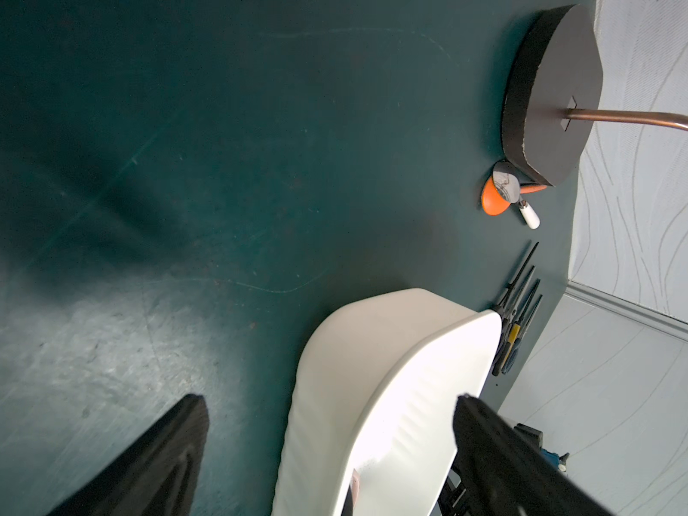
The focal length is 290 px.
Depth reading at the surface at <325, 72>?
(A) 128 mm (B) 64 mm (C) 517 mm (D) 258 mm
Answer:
A
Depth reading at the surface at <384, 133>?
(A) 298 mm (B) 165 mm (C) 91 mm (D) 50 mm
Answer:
B
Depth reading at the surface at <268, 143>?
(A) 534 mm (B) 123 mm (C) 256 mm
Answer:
B
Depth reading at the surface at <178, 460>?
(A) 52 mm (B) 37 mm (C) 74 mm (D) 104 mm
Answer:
C
